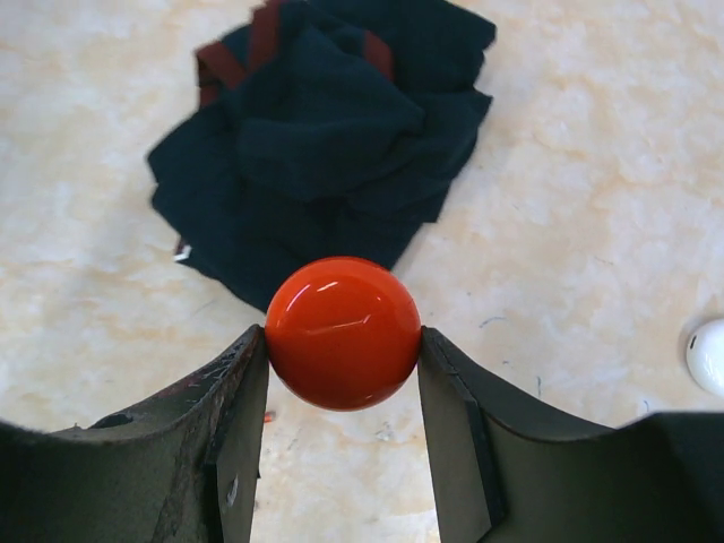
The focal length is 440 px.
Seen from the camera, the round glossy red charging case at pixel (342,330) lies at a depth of 0.131 m.
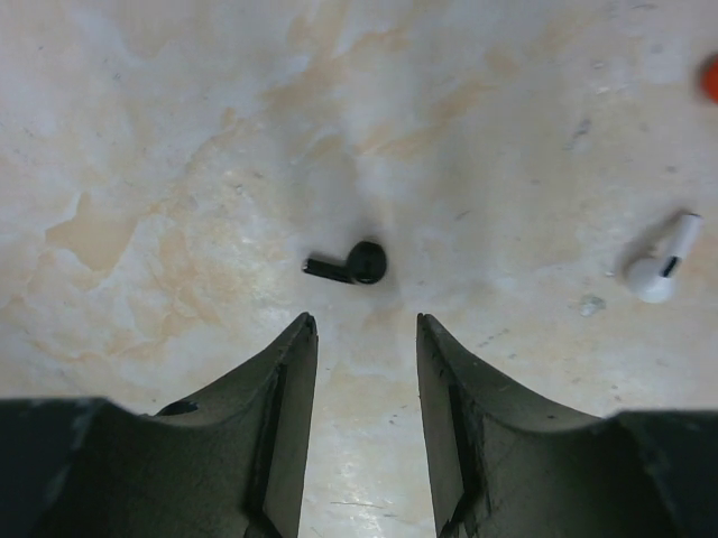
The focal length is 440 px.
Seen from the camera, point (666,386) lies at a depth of 0.176 m.
